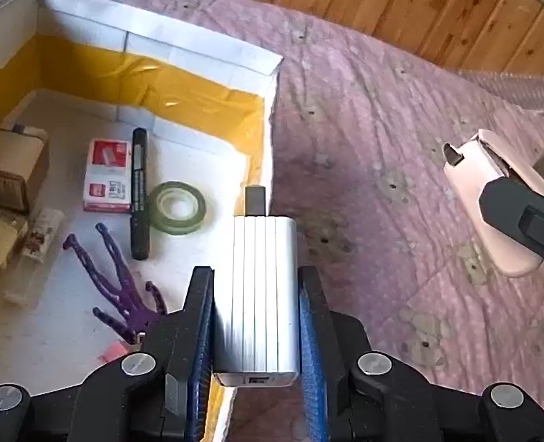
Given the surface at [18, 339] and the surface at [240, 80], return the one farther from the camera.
The surface at [240, 80].
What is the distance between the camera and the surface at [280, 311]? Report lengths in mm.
106 millimeters.
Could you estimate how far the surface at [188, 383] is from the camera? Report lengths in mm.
79 millimeters.
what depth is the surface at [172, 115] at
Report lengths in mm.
379 millimeters.
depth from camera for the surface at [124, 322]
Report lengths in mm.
282 millimeters.
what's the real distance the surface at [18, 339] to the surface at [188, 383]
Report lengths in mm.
228 millimeters.
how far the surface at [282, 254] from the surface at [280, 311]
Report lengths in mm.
15 millimeters.
